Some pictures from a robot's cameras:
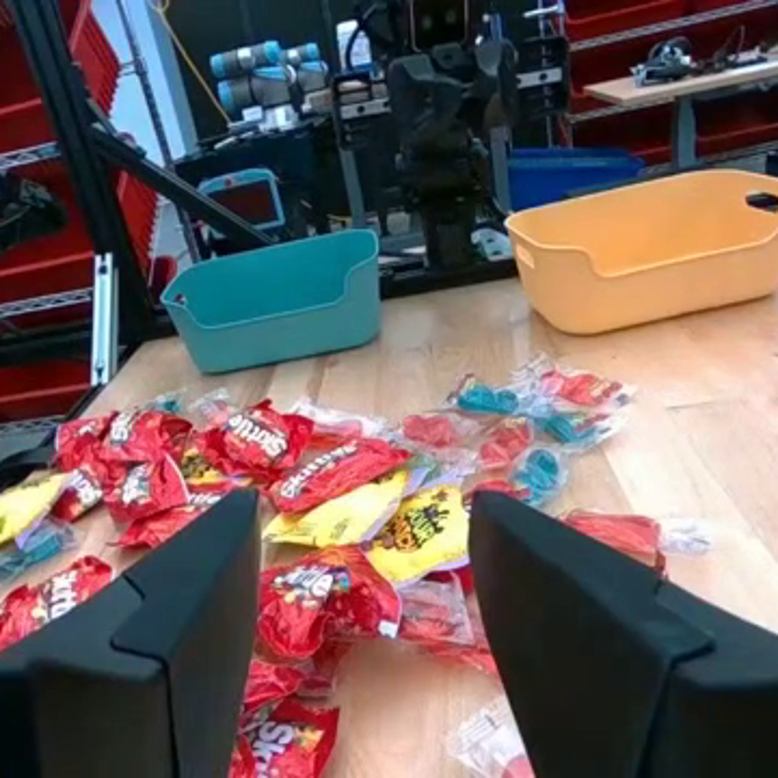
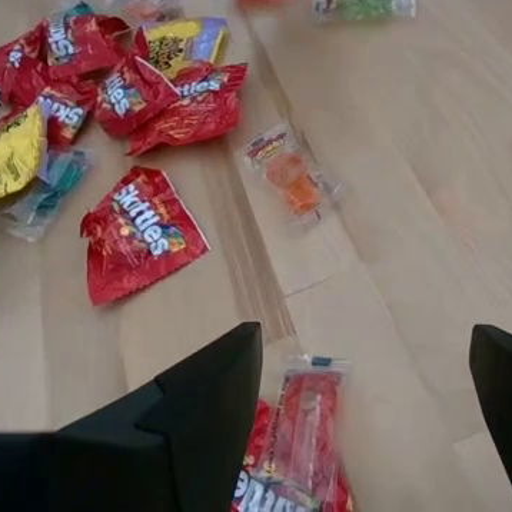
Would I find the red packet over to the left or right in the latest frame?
left
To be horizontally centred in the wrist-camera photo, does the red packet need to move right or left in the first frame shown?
right
